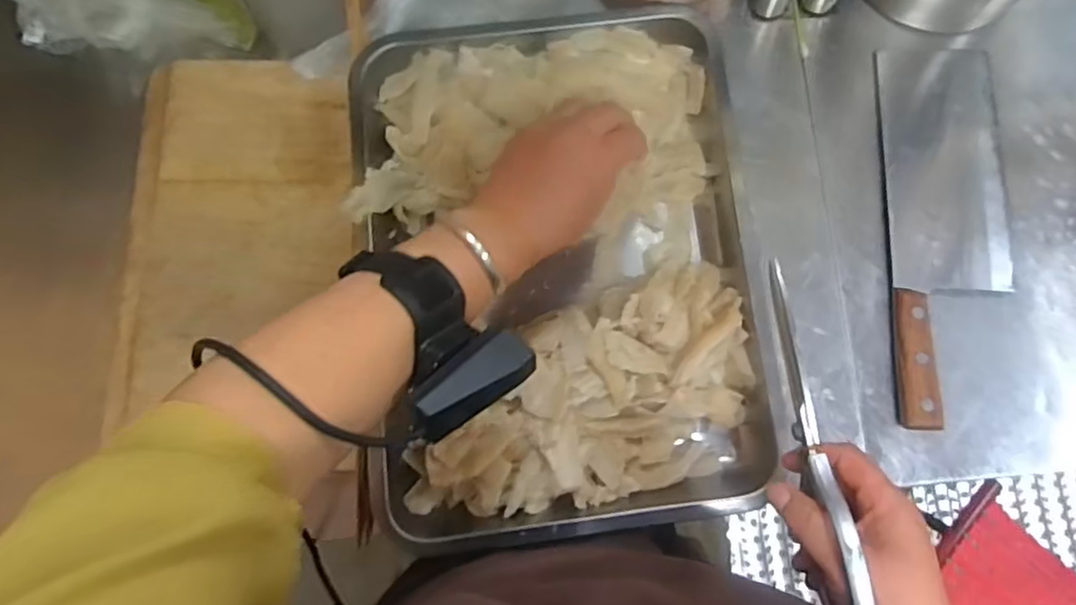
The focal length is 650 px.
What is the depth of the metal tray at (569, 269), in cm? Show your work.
Endpoints: (562, 18), (562, 541)
Actual size ≈ 40.1 cm
Size in the image = 541 − 18 = 523 px
Distance = focal length × actual size / size in the image = 650 × 40.1 / 523 = 49.8 cm
